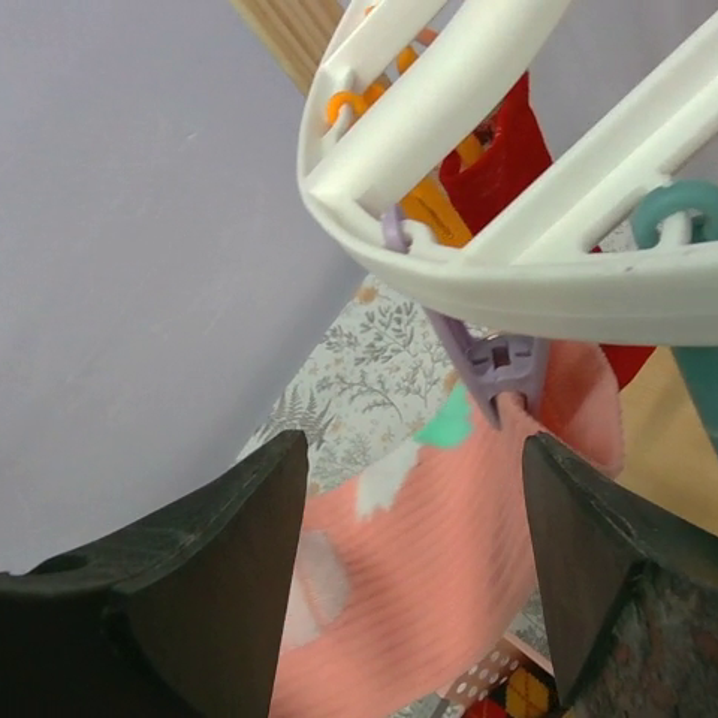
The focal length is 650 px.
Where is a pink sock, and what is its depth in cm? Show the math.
Position in the image: (413, 576)
Opposite edges: (381, 460), (506, 624)
Apparent span = sqrt((506 - 381)^2 + (624 - 460)^2) = 206 px
Real span ≈ 7.2 cm
Distance = focal length * real span / apparent span = 650 * 7.2 / 206 = 22.7 cm
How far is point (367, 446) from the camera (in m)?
0.724
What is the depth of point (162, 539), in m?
0.084
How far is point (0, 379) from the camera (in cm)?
67.8
